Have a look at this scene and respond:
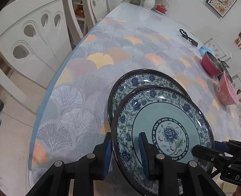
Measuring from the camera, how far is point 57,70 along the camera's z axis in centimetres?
31.9

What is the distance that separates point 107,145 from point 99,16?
0.69 m

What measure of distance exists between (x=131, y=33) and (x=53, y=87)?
28.6 centimetres

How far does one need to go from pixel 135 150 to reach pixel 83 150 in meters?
0.07

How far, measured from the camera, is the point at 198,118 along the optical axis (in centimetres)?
15.9

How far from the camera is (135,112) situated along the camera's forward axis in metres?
0.14

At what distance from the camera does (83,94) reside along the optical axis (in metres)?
0.17

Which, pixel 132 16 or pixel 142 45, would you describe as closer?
pixel 142 45

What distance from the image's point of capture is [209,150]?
98 mm

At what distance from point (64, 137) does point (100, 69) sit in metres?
0.14

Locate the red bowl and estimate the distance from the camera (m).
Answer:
[211,65], 0.312 m

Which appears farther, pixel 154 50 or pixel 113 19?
pixel 113 19

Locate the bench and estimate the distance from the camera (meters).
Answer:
(83, 88), 0.175 meters

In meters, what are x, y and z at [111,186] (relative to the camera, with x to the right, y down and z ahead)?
(-0.014, 0.120, 0.114)

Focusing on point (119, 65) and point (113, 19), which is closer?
point (119, 65)

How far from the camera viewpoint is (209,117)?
22.8 centimetres

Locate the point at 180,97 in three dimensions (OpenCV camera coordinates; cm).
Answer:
(10.5, -0.2, 17.3)

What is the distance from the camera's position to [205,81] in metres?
0.31

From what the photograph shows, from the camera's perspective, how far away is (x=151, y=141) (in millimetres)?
129
